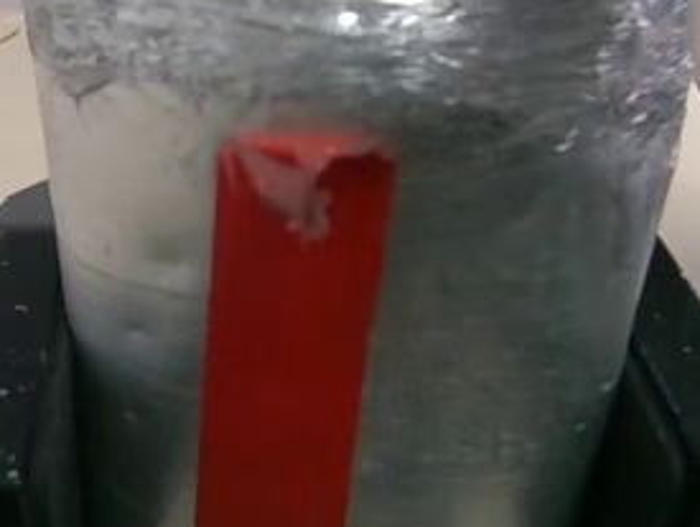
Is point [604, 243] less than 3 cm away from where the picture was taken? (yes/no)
no

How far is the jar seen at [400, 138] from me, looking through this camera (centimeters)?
5.6 cm

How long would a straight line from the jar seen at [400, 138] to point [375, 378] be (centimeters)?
1.5 cm

